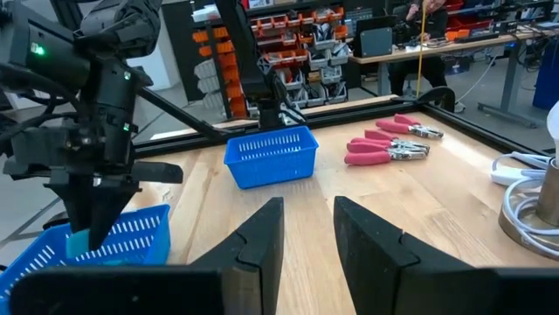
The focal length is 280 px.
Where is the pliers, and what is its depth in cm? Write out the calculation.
Location: (404, 125)
Edges: (379, 120), (440, 130)
Size in pixels = √((440 − 379)² + (130 − 120)²) = 62 px
Actual size ≈ 12.4 cm
Distance from the camera = focal length × actual size / size in pixels = 280 × 12.4 / 62 = 56.0 cm
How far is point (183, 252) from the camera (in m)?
0.35
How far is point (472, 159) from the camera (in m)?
0.45
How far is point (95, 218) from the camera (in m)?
0.29
